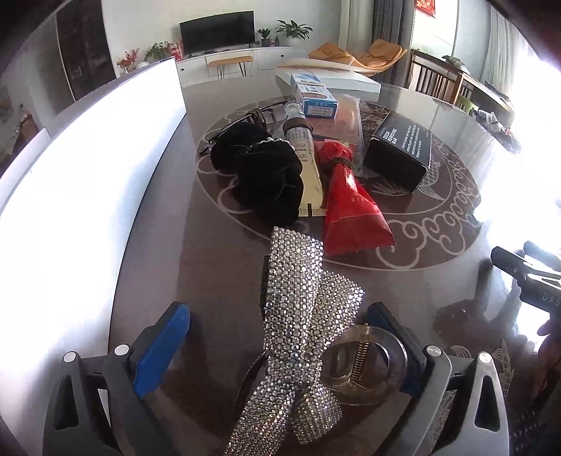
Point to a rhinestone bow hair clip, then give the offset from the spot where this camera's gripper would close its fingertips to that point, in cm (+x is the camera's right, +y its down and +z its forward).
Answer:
(298, 316), offset (0.7, -1.3, -6.9)

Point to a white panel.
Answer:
[76, 175]

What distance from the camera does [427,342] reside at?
0.10 m

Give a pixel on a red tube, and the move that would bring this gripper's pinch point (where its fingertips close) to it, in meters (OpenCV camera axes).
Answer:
(351,210), offset (0.047, -0.055, -0.003)

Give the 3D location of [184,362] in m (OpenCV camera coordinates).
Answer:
(-0.050, 0.067, 0.099)

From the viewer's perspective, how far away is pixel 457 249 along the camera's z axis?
5.32 inches

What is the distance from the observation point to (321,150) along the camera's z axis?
0.546 ft

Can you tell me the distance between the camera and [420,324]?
10.6 cm

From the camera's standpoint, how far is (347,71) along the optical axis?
37.5 cm

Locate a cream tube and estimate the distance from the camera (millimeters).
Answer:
[305,157], 167 millimeters

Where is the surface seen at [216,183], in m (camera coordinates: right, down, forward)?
(-0.050, -0.050, 0.175)

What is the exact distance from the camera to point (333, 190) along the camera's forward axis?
144 mm

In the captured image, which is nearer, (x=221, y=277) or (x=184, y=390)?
(x=184, y=390)

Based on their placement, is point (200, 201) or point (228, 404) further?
point (200, 201)

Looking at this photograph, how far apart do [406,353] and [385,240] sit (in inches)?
2.91

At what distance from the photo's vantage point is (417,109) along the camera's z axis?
0.32 metres

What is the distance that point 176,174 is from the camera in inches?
7.32

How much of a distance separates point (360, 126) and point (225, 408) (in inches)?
11.41

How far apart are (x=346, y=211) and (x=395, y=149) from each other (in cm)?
8.5

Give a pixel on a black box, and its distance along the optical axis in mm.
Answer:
(403, 147), 152 mm

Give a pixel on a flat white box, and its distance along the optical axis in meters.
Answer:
(336,79), 0.325 meters
